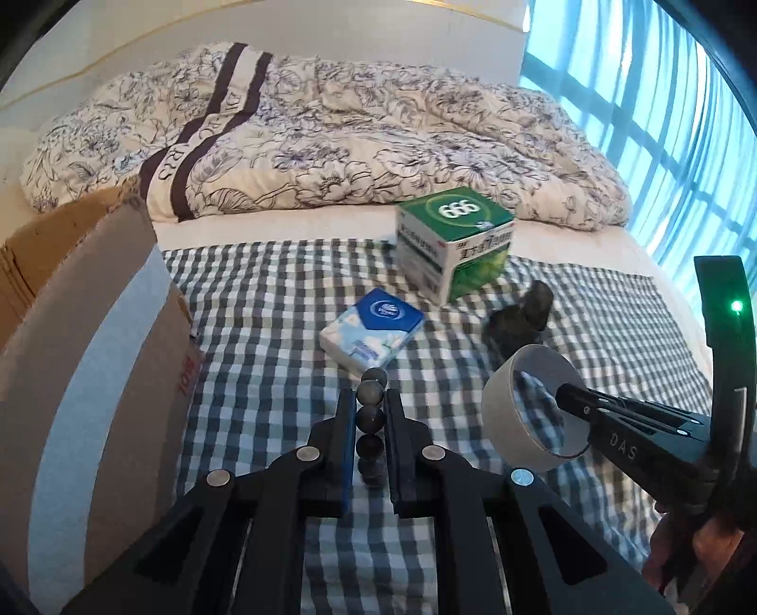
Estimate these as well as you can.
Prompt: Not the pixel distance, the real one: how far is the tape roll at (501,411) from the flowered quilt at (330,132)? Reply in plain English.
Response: The distance from the tape roll to the flowered quilt is 50.9 cm.

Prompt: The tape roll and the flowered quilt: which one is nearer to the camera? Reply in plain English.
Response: Depth-wise, of the tape roll and the flowered quilt, the nearer is the tape roll.

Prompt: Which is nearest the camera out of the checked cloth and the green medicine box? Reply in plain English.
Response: Out of the checked cloth and the green medicine box, closest to the camera is the green medicine box.

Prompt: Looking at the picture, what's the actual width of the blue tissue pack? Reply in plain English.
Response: Width-wise, the blue tissue pack comes in at 5.3 cm.

